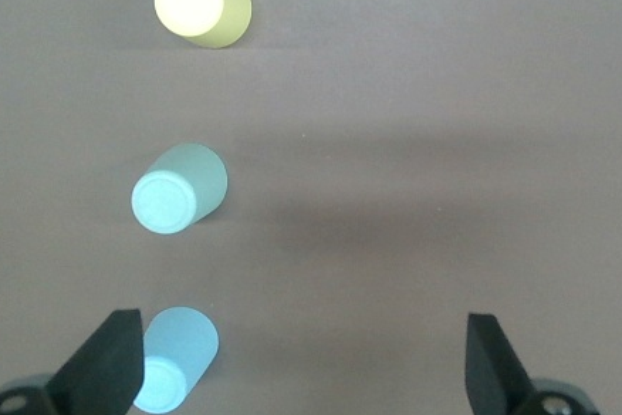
How far does the hand have to reach forward to get level with the light blue cup @ 183,186, in millimeters? Reply in plain English.
About 304 mm, forward only.
how far is the light blue cup @ 183,186 off the gripper centerline, left or right, in millimeters? Reply in plain English.
Close to 125 mm to the left.
